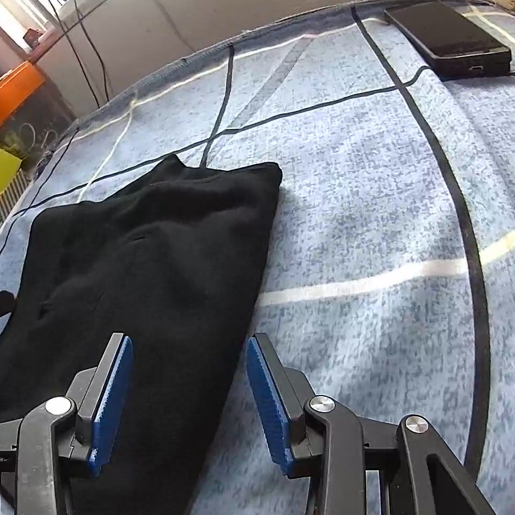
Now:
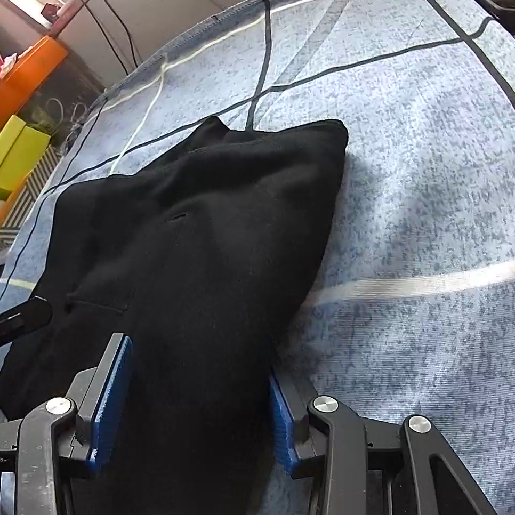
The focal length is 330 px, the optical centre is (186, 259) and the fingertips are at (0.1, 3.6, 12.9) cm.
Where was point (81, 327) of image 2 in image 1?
[53, 328]
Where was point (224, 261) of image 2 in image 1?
[180, 277]
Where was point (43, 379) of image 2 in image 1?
[17, 372]
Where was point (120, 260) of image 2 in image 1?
[89, 274]
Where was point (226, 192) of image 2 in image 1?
[181, 220]
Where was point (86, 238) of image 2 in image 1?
[57, 254]
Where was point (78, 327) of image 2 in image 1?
[50, 328]
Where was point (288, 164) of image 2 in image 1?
[228, 197]
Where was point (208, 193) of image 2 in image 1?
[165, 220]
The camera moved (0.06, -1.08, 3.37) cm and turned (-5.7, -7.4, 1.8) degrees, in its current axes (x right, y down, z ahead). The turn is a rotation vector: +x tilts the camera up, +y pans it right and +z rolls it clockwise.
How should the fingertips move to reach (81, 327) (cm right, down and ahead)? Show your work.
Match in image 1: (53, 328)
Lens distortion: too large to triangulate
Depth ≈ 17.2 cm
Right of the camera ≈ -5.8 cm
Down from the camera ≈ 3.7 cm
From the fingertips = (right, down, depth) − fingertips = (-5.8, 3.7, 17.2) − (0.1, 3.6, 12.9) = (-5.9, 0.1, 4.3) cm
Between the fingers? no
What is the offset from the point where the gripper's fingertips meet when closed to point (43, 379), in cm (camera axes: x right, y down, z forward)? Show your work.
Match in image 1: (17, 372)
Lens distortion: too large to triangulate
Depth ≈ 16.9 cm
Right of the camera ≈ -8.3 cm
Down from the camera ≈ 6.9 cm
From the fingertips = (right, down, depth) − fingertips = (-8.3, 6.9, 16.9) − (0.1, 3.6, 12.9) = (-8.4, 3.3, 4.0) cm
Between the fingers? no
